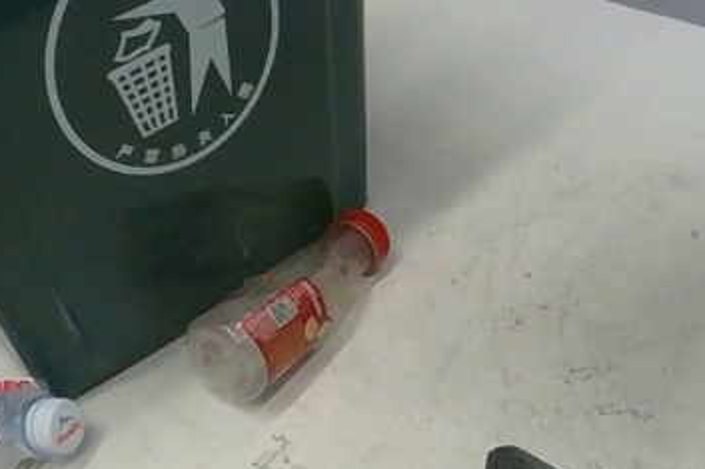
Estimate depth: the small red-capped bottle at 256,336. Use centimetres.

47.2 centimetres.

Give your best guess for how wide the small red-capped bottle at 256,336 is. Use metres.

0.052 metres.

